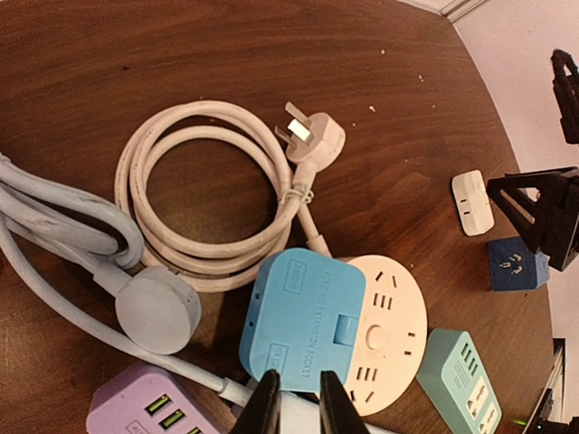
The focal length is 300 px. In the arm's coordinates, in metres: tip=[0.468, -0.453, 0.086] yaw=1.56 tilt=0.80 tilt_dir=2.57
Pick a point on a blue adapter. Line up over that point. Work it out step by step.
Blue adapter: pixel (303, 321)
Spot straight below the gripper: (235, 348)
Offset right in the picture ≈ 0.017 m
Offset up in the picture ≈ 0.019 m
Picture right, in the arm's axes = (cos(yaw), sin(yaw)) = (cos(1.56), sin(1.56)) = (0.011, 1.000)
Picture up, in the arm's axes = (-sin(yaw), cos(yaw)) = (-1.000, 0.011)
Move = offset right · picture right + offset up · picture up = 0.017 · (0.011, 1.000) + 0.019 · (-1.000, 0.011) = (-0.019, 0.017) m
New position = tip + move = (0.468, -0.453) + (-0.019, 0.017) = (0.449, -0.436) m
Distance to move = √((-0.019)² + 0.017²) = 0.025 m
Already lined up (within 0.02 m)? 0.025 ≥ 0.02, so no
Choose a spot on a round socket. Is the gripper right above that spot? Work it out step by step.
Round socket: pixel (398, 330)
Spot straight below the gripper: (235, 348)
Offset right in the picture ≈ 0.097 m
Offset up in the picture ≈ 0.007 m
Picture right, in the arm's axes = (cos(yaw), sin(yaw)) = (cos(1.56), sin(1.56)) = (0.011, 1.000)
Picture up, in the arm's axes = (-sin(yaw), cos(yaw)) = (-1.000, 0.011)
Move = offset right · picture right + offset up · picture up = 0.097 · (0.011, 1.000) + 0.007 · (-1.000, 0.011) = (-0.006, 0.097) m
New position = tip + move = (0.468, -0.453) + (-0.006, 0.097) = (0.462, -0.356) m
Distance to move = √((-0.006)² + 0.097²) = 0.097 m
Lined up (within 0.02 m)? 0.097 ≥ 0.02, so no
